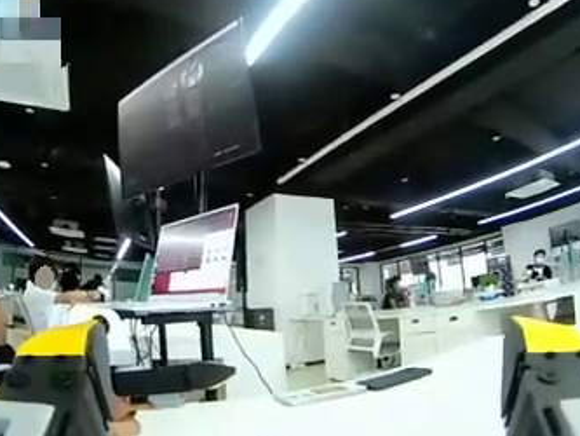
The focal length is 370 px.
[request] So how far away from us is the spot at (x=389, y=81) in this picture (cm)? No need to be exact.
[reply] 301 centimetres.
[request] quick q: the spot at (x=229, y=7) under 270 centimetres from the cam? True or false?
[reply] True.
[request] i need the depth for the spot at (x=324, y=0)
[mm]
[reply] 2172 millimetres.
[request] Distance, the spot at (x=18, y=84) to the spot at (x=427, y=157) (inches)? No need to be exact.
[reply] 178 inches.
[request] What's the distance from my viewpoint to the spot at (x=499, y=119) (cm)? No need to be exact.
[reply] 352 centimetres.
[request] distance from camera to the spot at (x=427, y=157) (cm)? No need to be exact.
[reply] 434 centimetres.
